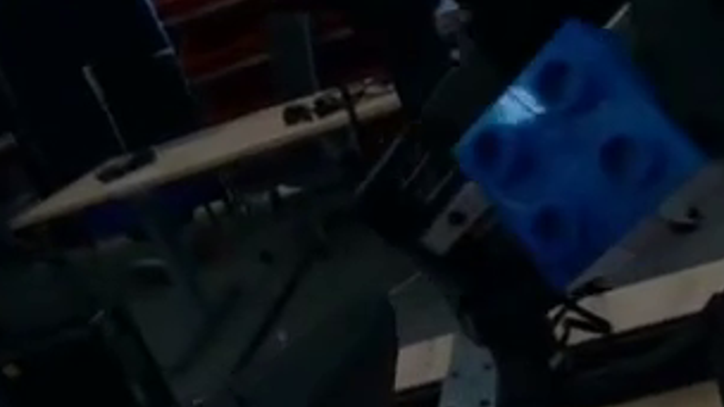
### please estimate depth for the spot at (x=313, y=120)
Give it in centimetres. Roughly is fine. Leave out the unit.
330

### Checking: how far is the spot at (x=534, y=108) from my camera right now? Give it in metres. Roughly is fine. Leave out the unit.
0.12

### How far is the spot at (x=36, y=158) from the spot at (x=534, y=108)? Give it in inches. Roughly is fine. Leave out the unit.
172

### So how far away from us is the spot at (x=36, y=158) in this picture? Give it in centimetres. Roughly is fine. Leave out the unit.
418

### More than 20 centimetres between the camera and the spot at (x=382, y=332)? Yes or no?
No.

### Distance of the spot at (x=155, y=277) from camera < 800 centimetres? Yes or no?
Yes.

